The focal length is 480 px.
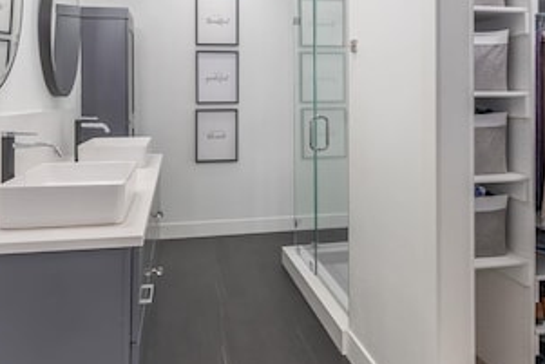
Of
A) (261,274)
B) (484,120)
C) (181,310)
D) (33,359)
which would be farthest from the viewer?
(261,274)

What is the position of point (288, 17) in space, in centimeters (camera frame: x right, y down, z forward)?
(16, -157, 436)

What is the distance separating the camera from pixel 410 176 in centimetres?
180

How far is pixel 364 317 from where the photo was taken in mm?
2338

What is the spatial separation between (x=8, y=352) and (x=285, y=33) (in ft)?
11.7

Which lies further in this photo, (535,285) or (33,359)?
(535,285)

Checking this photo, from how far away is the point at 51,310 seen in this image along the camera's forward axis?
1.45m

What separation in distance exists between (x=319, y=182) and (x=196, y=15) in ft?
6.31

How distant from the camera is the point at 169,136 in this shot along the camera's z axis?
4.30 metres

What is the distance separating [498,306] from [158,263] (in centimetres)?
240

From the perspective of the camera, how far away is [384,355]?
7.01 feet

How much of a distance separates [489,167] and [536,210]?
0.33 meters

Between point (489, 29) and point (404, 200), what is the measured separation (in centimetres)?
92

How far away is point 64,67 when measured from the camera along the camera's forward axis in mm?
2834

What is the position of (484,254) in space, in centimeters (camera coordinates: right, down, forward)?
(89, 29, 209)

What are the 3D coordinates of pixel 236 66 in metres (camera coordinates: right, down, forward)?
(-0.33, -1.08, 4.30)

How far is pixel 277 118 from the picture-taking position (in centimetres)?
449

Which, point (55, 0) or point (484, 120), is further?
point (55, 0)

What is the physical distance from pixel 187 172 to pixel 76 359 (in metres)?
2.96

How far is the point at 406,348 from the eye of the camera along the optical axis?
1.93m

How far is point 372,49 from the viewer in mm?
2051

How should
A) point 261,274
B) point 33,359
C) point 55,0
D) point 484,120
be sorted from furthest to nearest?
point 261,274
point 55,0
point 484,120
point 33,359

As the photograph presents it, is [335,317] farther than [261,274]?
No
